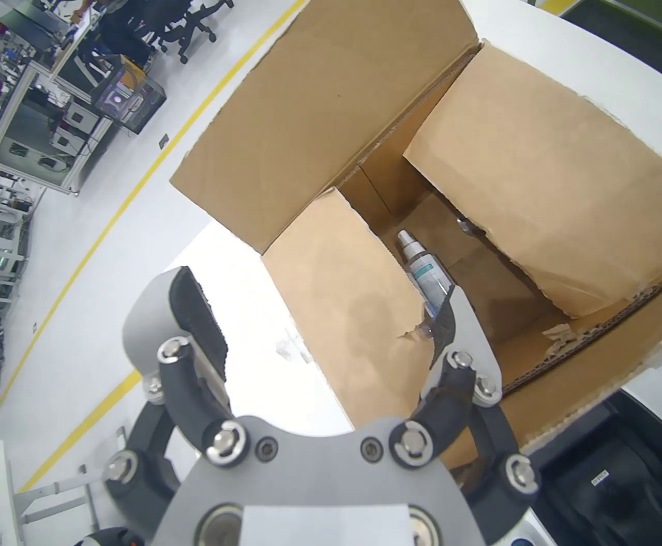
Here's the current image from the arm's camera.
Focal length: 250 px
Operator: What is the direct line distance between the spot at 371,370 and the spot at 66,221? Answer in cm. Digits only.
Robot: 387.6
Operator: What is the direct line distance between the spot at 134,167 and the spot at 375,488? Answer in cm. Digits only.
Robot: 285.9
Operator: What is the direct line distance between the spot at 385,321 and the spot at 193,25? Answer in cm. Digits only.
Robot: 308.4
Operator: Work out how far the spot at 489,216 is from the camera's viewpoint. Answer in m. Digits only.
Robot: 0.232
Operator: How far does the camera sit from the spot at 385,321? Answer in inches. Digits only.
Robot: 8.4
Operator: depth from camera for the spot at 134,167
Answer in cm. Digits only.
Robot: 212.0
